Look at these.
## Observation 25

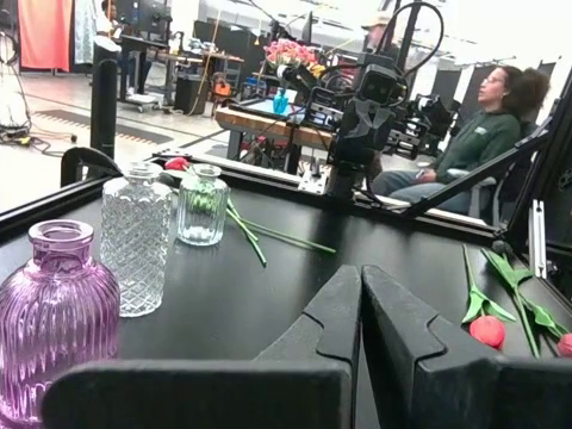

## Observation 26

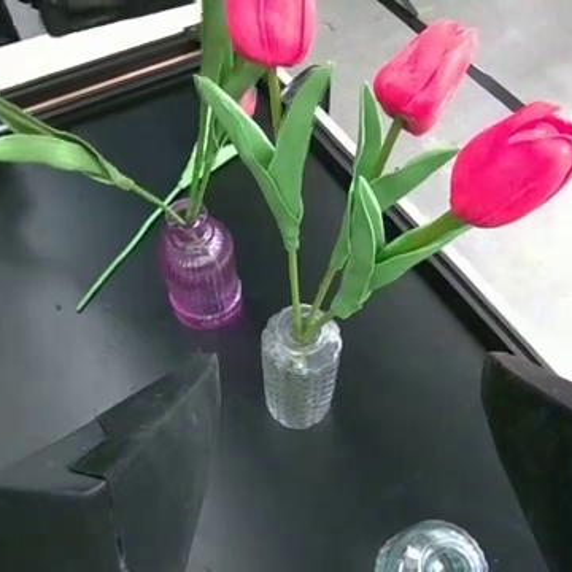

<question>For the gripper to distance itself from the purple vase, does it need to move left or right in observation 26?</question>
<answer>Right.</answer>
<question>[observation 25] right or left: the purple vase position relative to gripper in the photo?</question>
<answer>Left.</answer>
